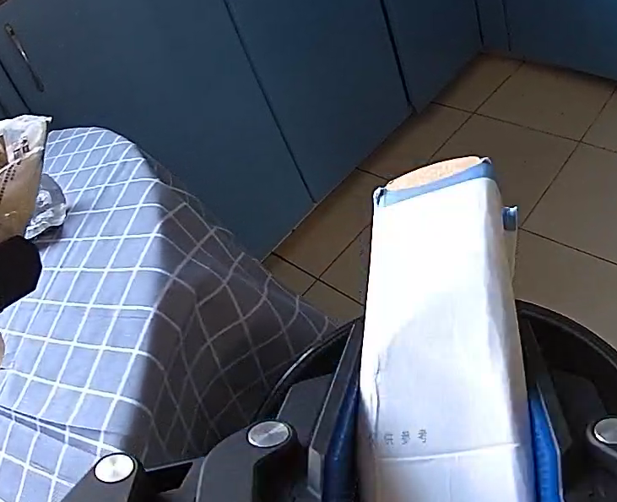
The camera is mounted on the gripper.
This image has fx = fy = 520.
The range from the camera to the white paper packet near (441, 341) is 10 centimeters.
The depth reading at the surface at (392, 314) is 10 centimeters.
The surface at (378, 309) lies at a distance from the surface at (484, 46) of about 144 centimeters.
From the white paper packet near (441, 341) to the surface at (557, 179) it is 104 centimeters.
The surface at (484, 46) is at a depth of 133 centimeters.
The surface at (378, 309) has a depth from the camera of 11 centimeters.
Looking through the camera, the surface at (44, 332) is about 29 centimeters away.
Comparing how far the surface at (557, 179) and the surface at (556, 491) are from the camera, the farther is the surface at (557, 179).
